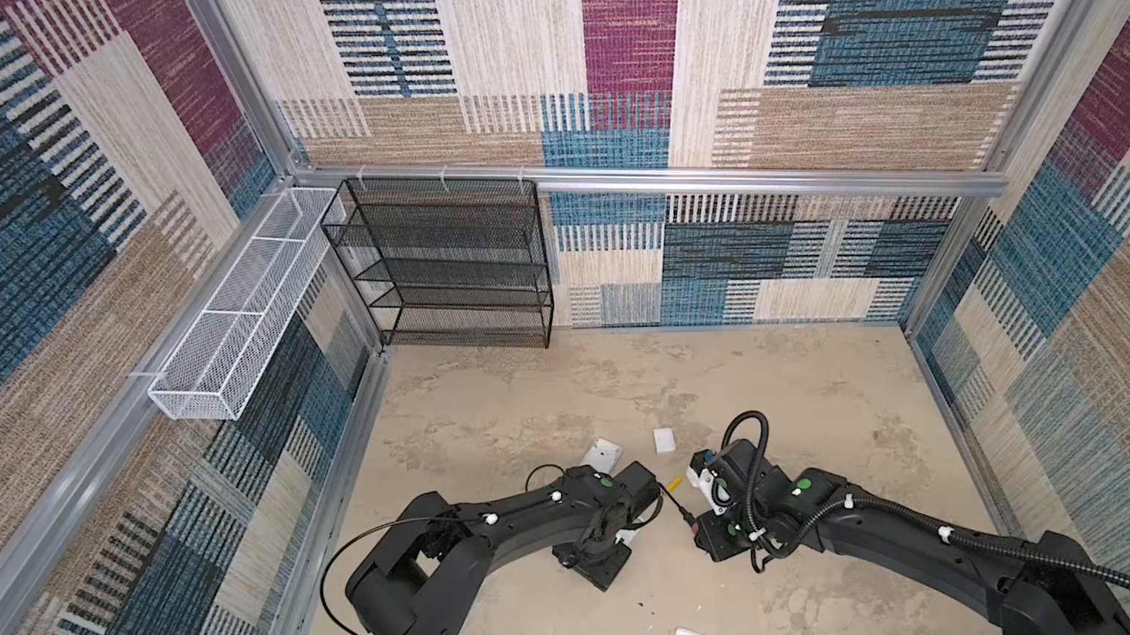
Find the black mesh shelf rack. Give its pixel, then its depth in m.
(438, 264), 1.125 m
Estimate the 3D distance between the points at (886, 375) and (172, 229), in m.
1.22
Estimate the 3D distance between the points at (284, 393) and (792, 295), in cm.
100.5
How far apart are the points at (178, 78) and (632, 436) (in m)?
0.84
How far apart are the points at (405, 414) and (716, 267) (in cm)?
69.3
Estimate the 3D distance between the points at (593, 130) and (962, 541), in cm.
78.7
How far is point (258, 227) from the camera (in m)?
0.84
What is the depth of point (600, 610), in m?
0.86
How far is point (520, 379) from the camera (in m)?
1.16
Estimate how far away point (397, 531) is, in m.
0.50
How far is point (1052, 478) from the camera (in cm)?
87.7
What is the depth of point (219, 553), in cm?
78.4
